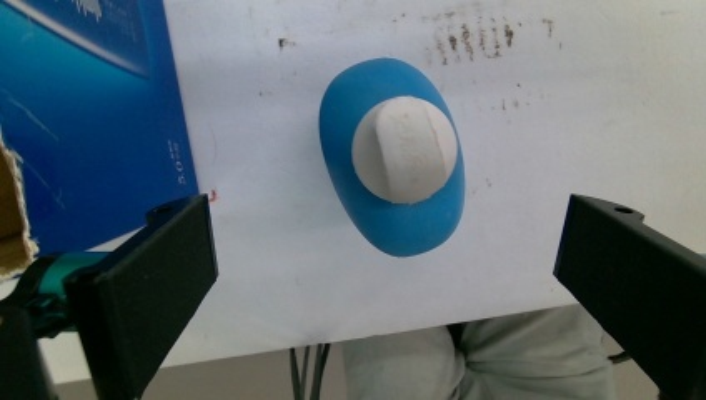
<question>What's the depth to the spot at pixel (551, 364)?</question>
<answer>The camera is separated from the spot at pixel (551, 364) by 43.9 cm.</answer>
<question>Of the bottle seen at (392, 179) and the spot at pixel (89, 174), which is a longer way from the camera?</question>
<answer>From the camera's viewpoint, the farther of the bottle seen at (392, 179) and the spot at pixel (89, 174) is the spot at pixel (89, 174).</answer>
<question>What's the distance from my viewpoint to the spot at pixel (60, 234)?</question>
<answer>The camera is separated from the spot at pixel (60, 234) by 15.3 cm.</answer>
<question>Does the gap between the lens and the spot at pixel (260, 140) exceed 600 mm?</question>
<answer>No.</answer>
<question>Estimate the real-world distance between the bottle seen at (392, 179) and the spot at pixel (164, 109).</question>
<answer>From the bottle seen at (392, 179) to the spot at pixel (164, 109) it is 21.5 cm.</answer>
